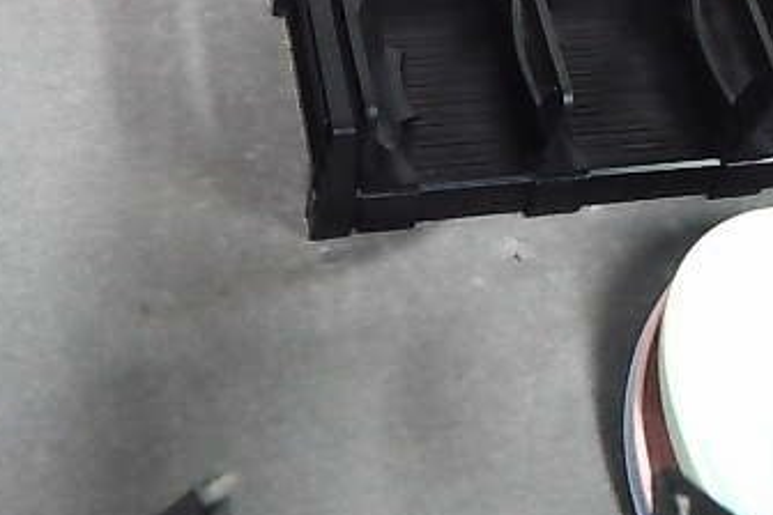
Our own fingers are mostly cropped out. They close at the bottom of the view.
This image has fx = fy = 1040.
> How far is the black rack seen at 723,70 displaced sideways from the gripper fingers, in m?
right: 0.115
> Compute the depth of the black rack seen at 723,70 in camera coordinates. (in m) Digits only.
0.434
